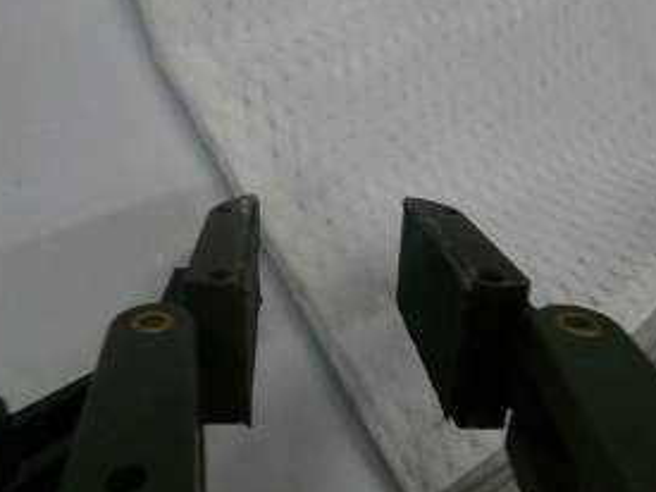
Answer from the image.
(1) Find the distance between the spot at pixel (10,134) and the camera.
(A) 10 cm (B) 18 cm
Solution: A
(2) i need the depth for the spot at pixel (332,299)
(A) 12 cm (B) 6 cm
Solution: A
(3) what depth is the spot at pixel (356,111) at
(A) 8 cm (B) 26 cm (C) 14 cm (D) 4 cm
Solution: C
(4) the depth at the spot at pixel (308,337)?
(A) 32 cm (B) 53 cm (C) 12 cm (D) 20 cm
Solution: C
(5) Need depth of the spot at pixel (466,80) from the camera.
(A) 25 cm (B) 11 cm (C) 17 cm
Solution: C
(6) The spot at pixel (339,409) is less than 8 cm from camera, true?
(A) No (B) Yes
Solution: A
(7) How far is the spot at pixel (84,56) to the spot at pixel (308,337)?
(A) 8 cm (B) 18 cm
Solution: A
